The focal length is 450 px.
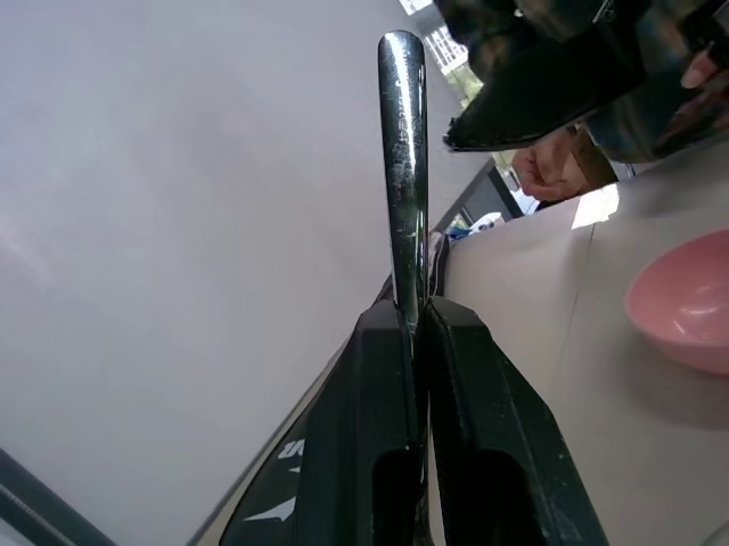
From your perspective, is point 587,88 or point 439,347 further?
point 587,88

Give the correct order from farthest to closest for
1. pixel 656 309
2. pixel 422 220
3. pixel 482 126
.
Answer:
pixel 656 309
pixel 482 126
pixel 422 220

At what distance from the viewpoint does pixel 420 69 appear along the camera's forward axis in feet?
0.349

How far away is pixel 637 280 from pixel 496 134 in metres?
0.262

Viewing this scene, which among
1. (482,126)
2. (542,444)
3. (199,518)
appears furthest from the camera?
(199,518)

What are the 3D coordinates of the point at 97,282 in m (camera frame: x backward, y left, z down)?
(-0.678, 0.407, 0.012)

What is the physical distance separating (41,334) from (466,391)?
728 mm

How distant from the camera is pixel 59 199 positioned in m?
0.672

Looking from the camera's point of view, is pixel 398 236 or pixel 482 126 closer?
pixel 398 236

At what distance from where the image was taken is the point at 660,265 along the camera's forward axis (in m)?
0.352

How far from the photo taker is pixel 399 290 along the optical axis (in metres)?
0.100

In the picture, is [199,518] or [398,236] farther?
[199,518]

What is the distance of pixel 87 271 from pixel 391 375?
73.9 centimetres

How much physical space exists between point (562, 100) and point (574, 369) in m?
0.279

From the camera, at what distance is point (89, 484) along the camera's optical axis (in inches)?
24.22

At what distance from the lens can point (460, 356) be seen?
0.072 metres

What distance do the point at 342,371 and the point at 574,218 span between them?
611mm

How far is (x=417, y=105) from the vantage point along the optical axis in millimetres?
103

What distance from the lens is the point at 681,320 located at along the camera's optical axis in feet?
1.062

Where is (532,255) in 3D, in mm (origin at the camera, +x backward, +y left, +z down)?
(-588, -217, -25)

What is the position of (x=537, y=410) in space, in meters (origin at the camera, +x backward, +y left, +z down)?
(-0.065, -0.025, 0.020)

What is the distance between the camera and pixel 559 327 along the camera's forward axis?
0.431 meters

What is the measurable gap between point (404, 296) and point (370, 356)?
0.098 ft
